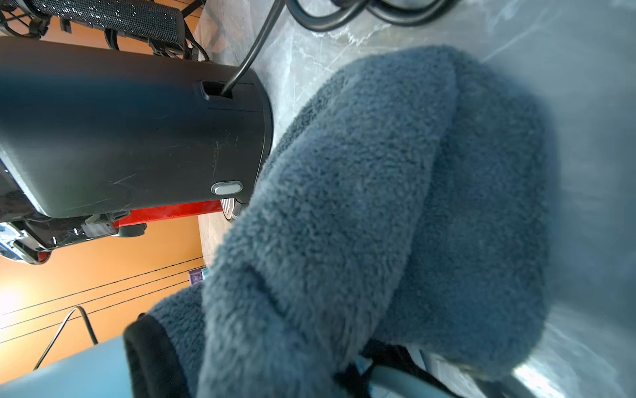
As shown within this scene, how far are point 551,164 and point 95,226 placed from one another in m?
0.37

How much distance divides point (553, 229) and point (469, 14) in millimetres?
80

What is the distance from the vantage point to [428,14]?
0.10 m

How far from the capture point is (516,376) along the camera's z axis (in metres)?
0.09

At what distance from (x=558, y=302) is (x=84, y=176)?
0.29 m

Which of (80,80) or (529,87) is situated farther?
(80,80)

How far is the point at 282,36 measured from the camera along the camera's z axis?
7.91 inches

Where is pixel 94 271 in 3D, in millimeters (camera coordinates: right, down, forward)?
(-680, 223, 699)

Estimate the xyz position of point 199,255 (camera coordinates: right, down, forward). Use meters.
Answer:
(-0.435, 0.218, 0.867)

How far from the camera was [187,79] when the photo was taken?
0.659 feet

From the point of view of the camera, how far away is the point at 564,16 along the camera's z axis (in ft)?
0.23

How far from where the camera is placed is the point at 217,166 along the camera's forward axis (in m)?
0.23

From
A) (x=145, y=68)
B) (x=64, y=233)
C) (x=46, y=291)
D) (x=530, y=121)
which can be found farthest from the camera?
(x=46, y=291)

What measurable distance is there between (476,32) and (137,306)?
3.448 feet

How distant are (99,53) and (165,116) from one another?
0.211ft

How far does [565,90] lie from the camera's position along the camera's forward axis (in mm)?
70

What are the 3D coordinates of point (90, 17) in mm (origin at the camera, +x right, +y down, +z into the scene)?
(-274, -204, 275)

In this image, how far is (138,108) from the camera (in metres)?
0.18

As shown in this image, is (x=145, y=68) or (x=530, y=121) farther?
(x=145, y=68)

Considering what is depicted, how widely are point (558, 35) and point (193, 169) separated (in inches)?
9.87

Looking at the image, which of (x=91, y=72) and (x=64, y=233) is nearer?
(x=91, y=72)

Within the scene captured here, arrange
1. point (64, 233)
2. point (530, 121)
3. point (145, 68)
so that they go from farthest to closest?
point (64, 233) → point (145, 68) → point (530, 121)

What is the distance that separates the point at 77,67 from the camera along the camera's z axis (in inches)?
6.48
